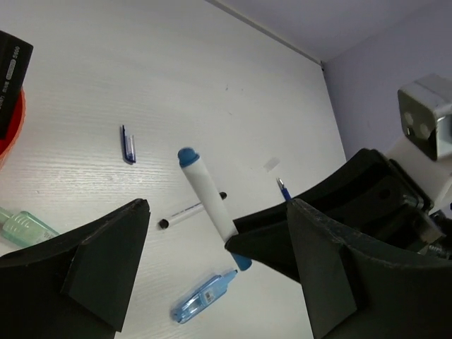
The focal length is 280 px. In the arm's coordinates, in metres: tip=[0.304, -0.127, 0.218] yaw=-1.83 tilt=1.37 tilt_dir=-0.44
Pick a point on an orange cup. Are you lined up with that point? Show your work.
Orange cup: pixel (7, 144)
Going straight down, the gripper lands at: (93, 248)
Gap right in the picture ≈ -0.096 m
Gap up in the picture ≈ 0.053 m
Picture right, in the arm's axes = (cos(yaw), sin(yaw)) = (cos(-1.83), sin(-1.83)) = (-0.256, -0.967)
Picture up, in the arm's axes = (-sin(yaw), cos(yaw)) = (0.967, -0.256)
Move = gap right × picture right + gap up × picture up = -0.096 × (-0.256, -0.967) + 0.053 × (0.967, -0.256) = (0.076, 0.079) m
Target = tip + move = (0.304, -0.127) + (0.076, 0.079) = (0.380, -0.048) m
Distance to move = √(0.076² + 0.079²) = 0.110 m
Lined up (within 0.02 m)? 0.110 ≥ 0.02, so no
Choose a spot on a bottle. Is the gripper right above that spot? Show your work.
Bottle: pixel (24, 229)
Going straight down, the gripper lands at: (93, 248)
Gap right in the picture ≈ -0.066 m
Gap up in the picture ≈ 0.008 m
Picture right, in the arm's axes = (cos(yaw), sin(yaw)) = (cos(-1.83), sin(-1.83)) = (-0.256, -0.967)
Picture up, in the arm's axes = (-sin(yaw), cos(yaw)) = (0.967, -0.256)
Move = gap right × picture right + gap up × picture up = -0.066 × (-0.256, -0.967) + 0.008 × (0.967, -0.256) = (0.025, 0.062) m
Target = tip + move = (0.304, -0.127) + (0.025, 0.062) = (0.329, -0.065) m
Distance to move = √(0.025² + 0.062²) = 0.067 m
Lined up (within 0.02 m)? 0.067 ≥ 0.02, so no
